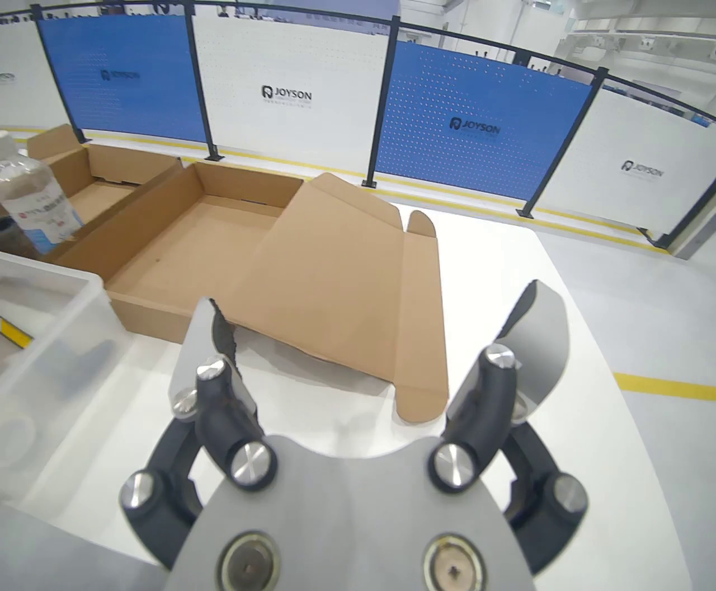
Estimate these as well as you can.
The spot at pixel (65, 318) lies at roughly 0.2 meters from the camera.
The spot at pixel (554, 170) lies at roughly 2.2 meters from the camera.
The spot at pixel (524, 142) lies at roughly 2.1 meters from the camera.
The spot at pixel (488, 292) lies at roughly 0.4 meters from the camera.
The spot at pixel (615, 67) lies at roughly 2.3 meters from the camera.
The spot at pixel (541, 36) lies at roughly 2.3 meters from the camera.
